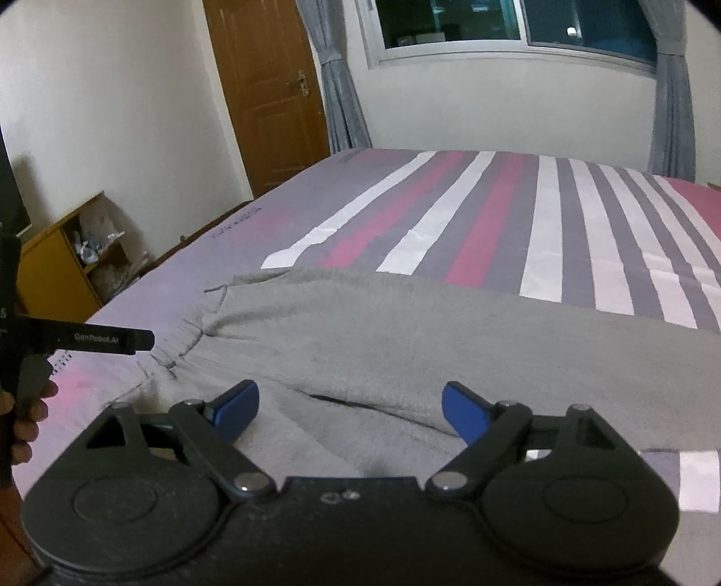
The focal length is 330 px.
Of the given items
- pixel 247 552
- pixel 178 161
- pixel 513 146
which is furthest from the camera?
pixel 178 161

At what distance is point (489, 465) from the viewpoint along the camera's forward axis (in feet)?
0.198

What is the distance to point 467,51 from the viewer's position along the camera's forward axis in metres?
1.325

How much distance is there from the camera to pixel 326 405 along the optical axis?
308 mm

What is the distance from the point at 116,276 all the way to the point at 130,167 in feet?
2.467

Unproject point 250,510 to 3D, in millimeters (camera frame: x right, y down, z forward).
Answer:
(-17, 35, 49)

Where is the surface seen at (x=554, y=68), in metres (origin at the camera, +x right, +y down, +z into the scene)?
(1.057, -1.248, 1.143)

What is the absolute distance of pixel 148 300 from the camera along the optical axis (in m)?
0.571

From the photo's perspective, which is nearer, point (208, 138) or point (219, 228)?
point (219, 228)

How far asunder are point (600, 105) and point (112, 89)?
2890 mm

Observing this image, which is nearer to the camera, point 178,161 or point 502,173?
point 502,173

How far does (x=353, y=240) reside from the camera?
0.595 meters

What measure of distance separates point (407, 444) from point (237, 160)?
274.0cm

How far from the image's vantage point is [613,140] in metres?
1.177

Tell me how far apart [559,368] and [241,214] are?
2.716 feet

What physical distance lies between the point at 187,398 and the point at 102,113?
2210 mm

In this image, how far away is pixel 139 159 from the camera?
174.8 centimetres

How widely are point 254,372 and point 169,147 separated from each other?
2329 mm

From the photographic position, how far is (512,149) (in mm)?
1524

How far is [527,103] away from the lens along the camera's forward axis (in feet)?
4.367

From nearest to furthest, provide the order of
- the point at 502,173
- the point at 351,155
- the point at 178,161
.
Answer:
the point at 502,173 < the point at 351,155 < the point at 178,161

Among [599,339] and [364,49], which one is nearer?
[599,339]

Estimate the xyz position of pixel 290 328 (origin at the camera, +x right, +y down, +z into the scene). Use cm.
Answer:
(-7.4, 2.4, 41.3)
